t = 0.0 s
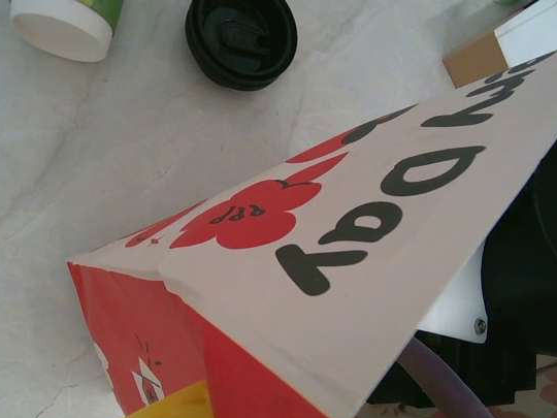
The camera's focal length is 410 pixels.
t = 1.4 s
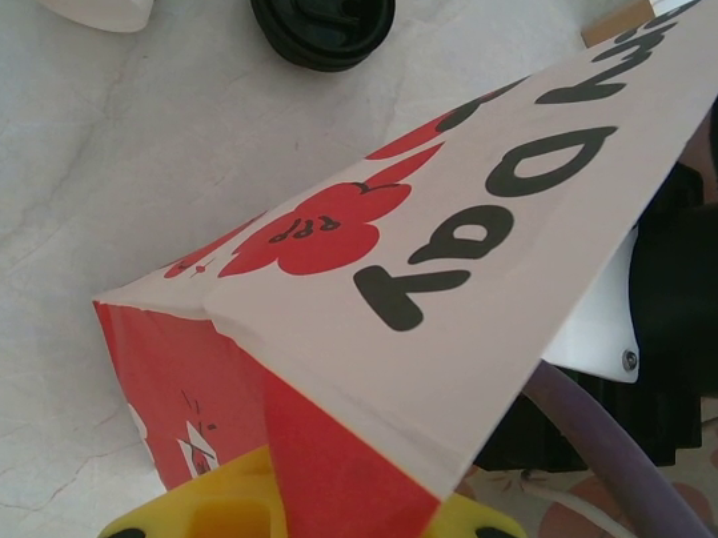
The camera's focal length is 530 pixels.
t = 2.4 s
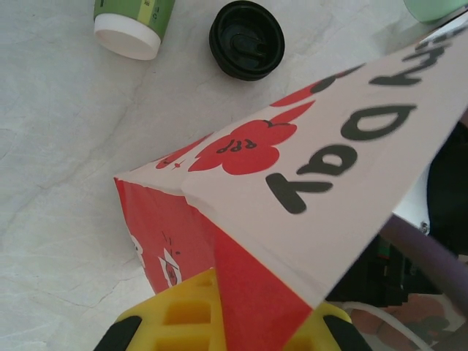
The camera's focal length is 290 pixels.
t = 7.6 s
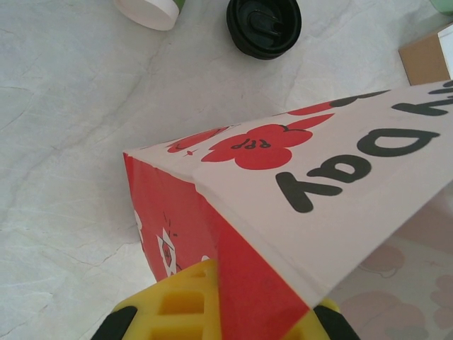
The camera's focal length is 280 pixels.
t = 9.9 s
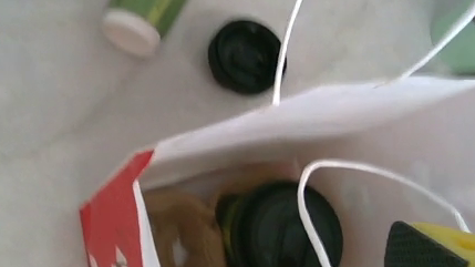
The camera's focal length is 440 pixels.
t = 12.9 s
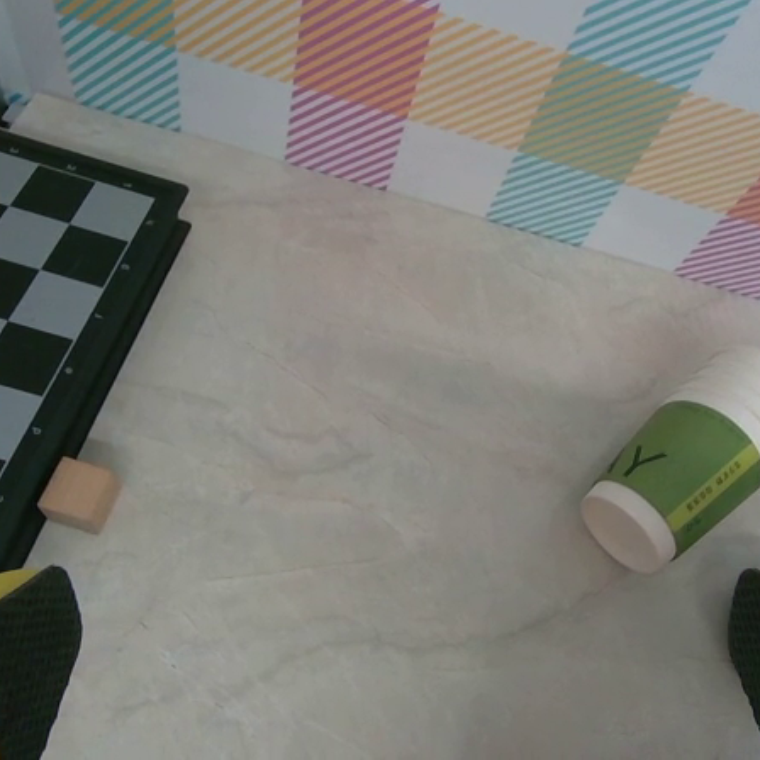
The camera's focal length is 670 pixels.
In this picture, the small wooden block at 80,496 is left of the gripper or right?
left
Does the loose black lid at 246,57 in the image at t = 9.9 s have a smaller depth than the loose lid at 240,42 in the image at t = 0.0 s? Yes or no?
no
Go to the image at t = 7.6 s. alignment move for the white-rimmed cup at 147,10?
2.9 in left, 3.7 in up
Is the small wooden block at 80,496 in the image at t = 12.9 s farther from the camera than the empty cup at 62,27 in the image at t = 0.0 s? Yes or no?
yes
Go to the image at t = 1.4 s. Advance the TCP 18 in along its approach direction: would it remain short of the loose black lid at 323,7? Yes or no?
no
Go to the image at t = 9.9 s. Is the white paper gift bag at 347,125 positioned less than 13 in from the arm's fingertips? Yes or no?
yes
